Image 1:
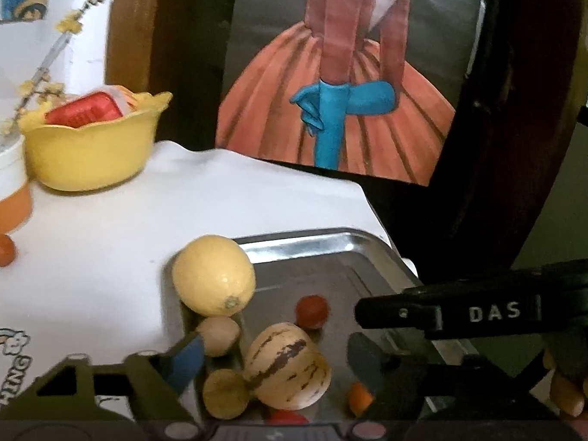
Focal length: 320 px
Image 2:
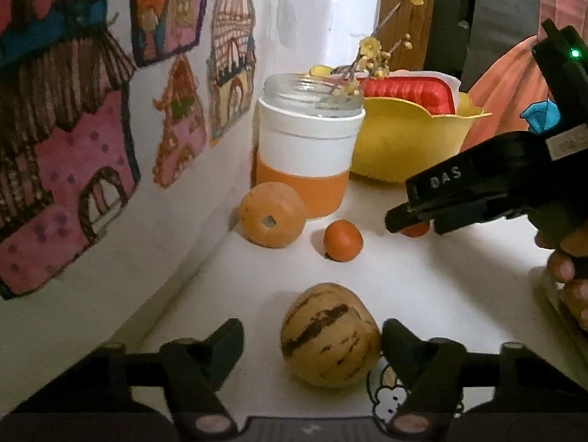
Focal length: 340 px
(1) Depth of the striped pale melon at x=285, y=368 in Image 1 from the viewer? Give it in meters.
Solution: Roughly 0.154 meters from the viewpoint.
